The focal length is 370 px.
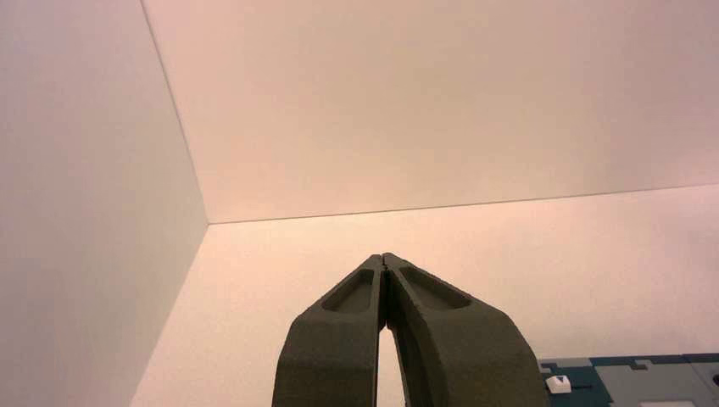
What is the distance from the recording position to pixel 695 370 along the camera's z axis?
14.79 inches

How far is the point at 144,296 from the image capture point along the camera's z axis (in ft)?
1.646

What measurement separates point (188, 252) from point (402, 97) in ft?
1.506

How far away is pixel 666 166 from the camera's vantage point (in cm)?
73.9

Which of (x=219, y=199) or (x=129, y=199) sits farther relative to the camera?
(x=219, y=199)

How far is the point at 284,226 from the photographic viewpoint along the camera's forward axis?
72.4 centimetres

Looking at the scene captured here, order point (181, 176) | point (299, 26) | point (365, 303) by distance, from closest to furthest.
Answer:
point (365, 303)
point (299, 26)
point (181, 176)

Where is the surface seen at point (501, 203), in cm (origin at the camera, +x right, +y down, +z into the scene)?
(29.4, -0.3, 75.5)

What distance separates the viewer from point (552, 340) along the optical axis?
49.8 centimetres

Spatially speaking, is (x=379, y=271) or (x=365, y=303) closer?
(x=365, y=303)

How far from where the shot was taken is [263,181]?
27.68 inches

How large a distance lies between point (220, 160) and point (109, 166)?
23.3 centimetres

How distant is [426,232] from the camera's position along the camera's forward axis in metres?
0.688

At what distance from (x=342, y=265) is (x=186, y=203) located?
0.298 meters

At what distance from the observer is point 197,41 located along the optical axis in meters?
0.570

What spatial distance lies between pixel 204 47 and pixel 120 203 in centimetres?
27.6

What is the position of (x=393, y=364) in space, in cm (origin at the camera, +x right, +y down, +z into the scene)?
(4.6, 20.8, 47.9)

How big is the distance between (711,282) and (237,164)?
0.806 m

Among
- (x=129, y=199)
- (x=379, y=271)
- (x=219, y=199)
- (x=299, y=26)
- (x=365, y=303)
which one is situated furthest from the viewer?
(x=219, y=199)

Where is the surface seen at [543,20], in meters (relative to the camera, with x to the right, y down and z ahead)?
(0.293, -0.294, 0.579)

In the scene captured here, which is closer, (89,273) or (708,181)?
(89,273)

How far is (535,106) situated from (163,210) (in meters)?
0.652

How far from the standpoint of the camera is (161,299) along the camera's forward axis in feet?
1.777
